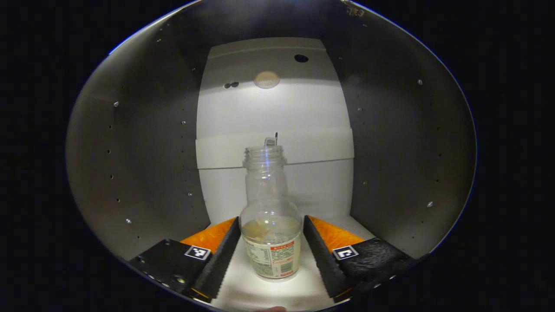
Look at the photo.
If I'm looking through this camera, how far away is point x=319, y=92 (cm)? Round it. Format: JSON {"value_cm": 28}
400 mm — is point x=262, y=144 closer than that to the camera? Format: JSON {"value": true}
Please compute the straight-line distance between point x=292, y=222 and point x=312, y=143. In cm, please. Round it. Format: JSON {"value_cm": 20}
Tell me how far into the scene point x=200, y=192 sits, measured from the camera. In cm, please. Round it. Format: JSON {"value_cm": 28}
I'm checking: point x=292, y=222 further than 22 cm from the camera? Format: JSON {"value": false}
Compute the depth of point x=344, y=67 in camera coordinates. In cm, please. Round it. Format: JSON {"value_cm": 23}
